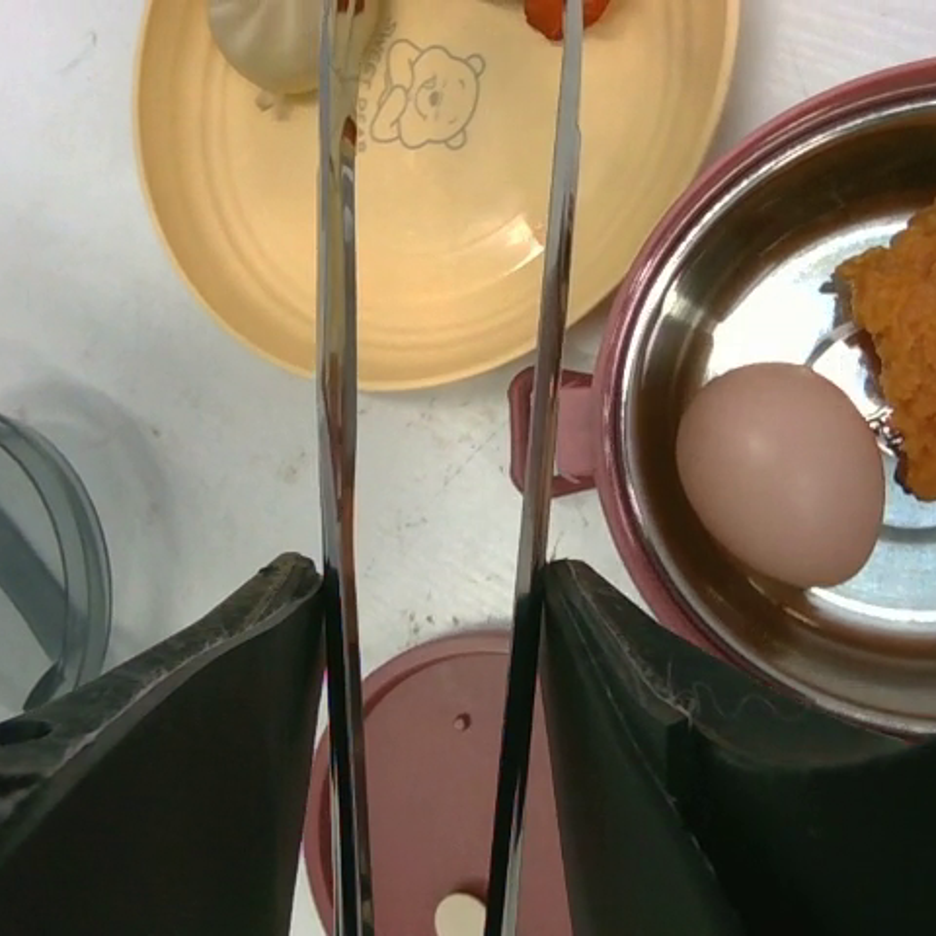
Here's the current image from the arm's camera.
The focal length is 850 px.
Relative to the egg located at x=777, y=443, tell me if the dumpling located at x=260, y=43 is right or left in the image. left
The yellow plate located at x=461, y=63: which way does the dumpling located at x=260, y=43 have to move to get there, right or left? right
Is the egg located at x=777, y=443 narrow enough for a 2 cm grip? No
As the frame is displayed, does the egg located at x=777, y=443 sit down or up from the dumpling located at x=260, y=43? down
